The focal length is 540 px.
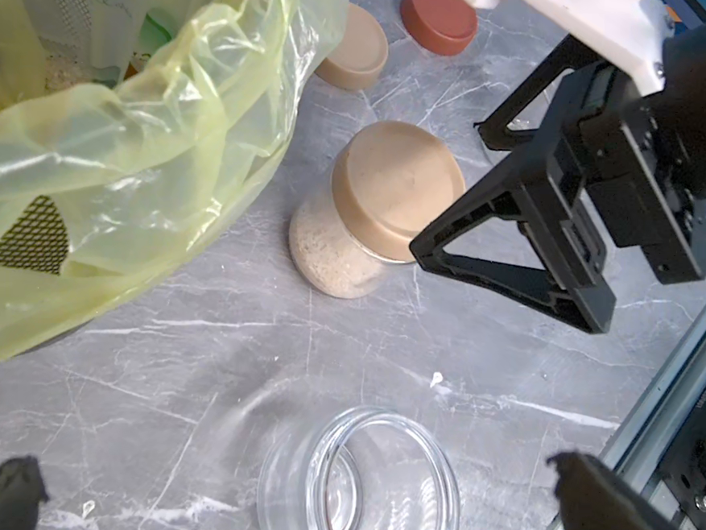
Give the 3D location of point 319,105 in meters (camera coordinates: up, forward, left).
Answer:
(0.132, 0.456, 0.030)

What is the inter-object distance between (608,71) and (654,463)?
39.7cm

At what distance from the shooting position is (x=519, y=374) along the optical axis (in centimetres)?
46.5

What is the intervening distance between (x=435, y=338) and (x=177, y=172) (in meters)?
0.339

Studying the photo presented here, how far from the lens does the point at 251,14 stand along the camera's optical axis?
4.71 inches

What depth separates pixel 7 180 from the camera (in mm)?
88

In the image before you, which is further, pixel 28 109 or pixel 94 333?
pixel 94 333

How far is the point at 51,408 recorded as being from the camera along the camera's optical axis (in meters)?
0.314

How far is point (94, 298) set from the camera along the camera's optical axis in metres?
0.150

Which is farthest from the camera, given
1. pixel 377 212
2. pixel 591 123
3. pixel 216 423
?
pixel 216 423

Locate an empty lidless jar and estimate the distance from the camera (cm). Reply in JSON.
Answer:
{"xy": [361, 506], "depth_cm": 37.9}

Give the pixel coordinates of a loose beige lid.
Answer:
(357,47)

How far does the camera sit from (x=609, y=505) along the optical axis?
9.0 cm

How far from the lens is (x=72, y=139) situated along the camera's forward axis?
0.306 feet

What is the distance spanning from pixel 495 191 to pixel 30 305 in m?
0.154

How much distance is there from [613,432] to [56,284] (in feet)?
1.533

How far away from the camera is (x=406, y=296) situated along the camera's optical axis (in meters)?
0.440

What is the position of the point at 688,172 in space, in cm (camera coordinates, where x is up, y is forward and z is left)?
(3.1, 19.4, -11.4)
